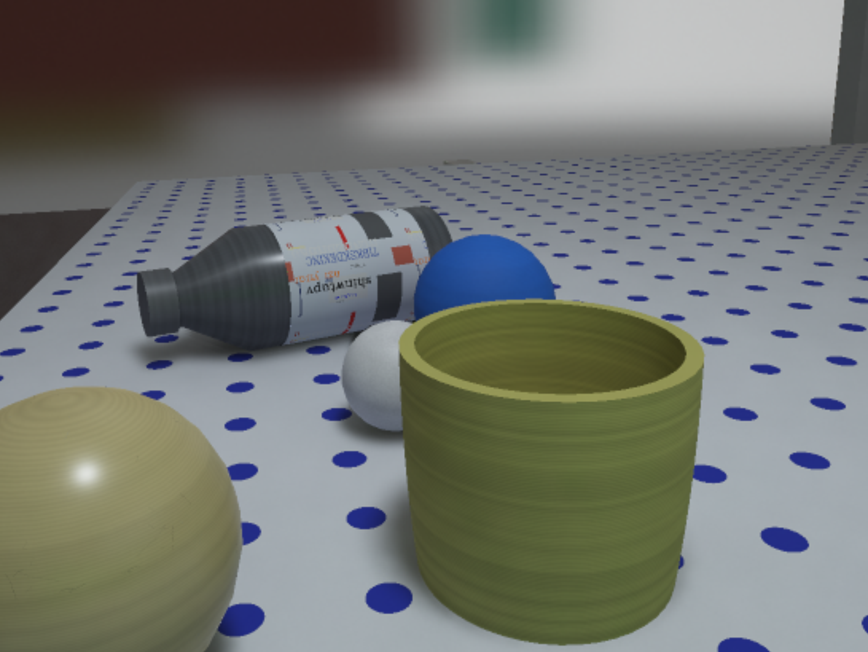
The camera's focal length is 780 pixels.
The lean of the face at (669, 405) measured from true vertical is 0°.
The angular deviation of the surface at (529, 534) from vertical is 3°.
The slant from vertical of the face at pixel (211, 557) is 11°.
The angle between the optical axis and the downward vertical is 71°.
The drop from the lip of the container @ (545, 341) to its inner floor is 57 mm.
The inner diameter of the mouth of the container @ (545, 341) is 66 mm.
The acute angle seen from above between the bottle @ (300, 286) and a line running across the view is 30°.
